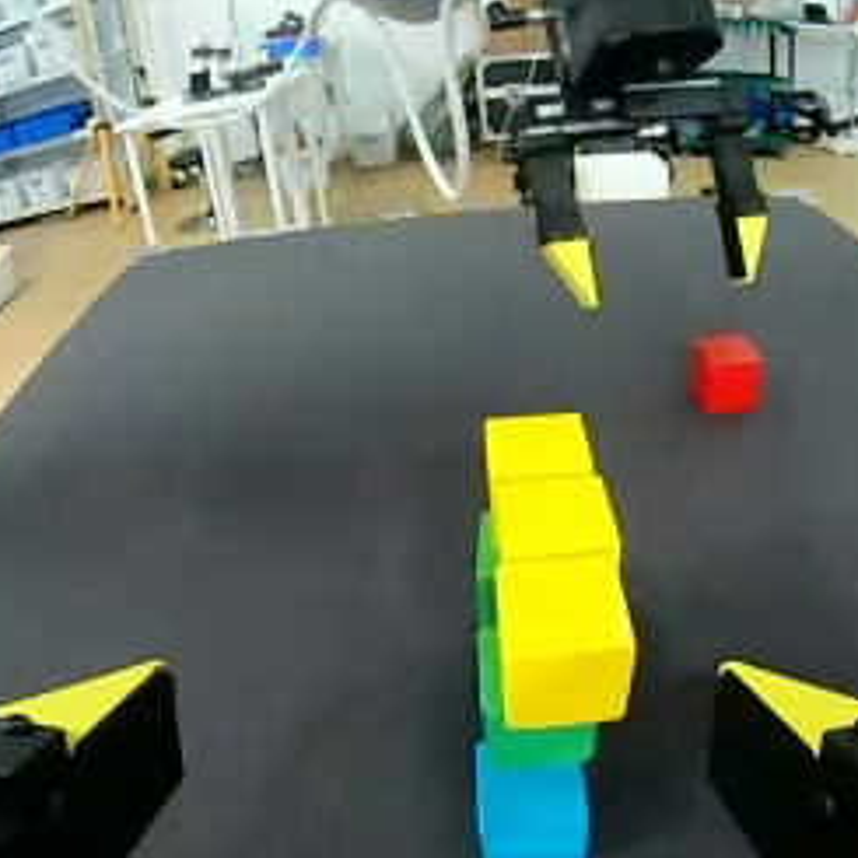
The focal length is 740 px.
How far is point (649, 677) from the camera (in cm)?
24.7
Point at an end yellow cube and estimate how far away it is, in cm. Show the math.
Location: (544, 443)
Edge pixels: (488, 455), (588, 438)
Size in pixels = √((588 - 488)² + (455 - 438)²) = 101 px
True size ≈ 3.1 cm
Depth = focal length × true size / size in pixels = 740 × 3.1 / 101 = 22.7 cm
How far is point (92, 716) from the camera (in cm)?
7.9
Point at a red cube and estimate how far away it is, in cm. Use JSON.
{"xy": [723, 362], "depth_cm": 36.8}
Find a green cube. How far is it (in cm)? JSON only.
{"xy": [523, 747], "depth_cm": 18.6}
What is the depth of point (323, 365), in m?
0.460
